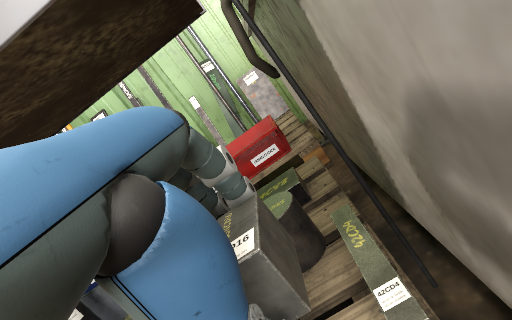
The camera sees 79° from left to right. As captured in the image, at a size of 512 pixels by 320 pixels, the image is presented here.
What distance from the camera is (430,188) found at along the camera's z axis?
335 millimetres

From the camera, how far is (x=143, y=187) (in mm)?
114

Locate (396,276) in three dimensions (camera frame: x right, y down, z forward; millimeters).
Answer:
(175, 145, 390)

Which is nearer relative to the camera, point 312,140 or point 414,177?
point 414,177

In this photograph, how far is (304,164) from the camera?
1012mm

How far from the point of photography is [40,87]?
477 mm

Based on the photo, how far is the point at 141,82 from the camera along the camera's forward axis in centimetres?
190.7

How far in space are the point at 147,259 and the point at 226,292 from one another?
0.120 feet

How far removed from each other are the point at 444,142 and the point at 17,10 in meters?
0.387

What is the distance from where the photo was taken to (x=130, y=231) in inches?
4.11

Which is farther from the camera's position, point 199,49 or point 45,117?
point 199,49

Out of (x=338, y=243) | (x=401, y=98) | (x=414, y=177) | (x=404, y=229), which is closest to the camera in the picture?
(x=401, y=98)

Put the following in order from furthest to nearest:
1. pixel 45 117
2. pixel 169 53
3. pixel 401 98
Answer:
pixel 169 53 → pixel 45 117 → pixel 401 98

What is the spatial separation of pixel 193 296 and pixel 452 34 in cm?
15.7

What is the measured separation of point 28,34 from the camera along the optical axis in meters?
0.326

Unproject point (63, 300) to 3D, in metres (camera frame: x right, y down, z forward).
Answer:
(-0.049, 0.036, 0.080)

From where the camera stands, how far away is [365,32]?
228 millimetres

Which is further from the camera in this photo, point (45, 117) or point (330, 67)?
point (45, 117)

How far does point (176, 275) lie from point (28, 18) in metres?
0.315

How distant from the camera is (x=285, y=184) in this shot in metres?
0.812

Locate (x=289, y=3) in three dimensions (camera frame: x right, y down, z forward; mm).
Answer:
(41, -190, 380)

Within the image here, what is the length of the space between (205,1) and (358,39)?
5.822 ft

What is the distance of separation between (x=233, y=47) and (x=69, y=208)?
1.902 meters
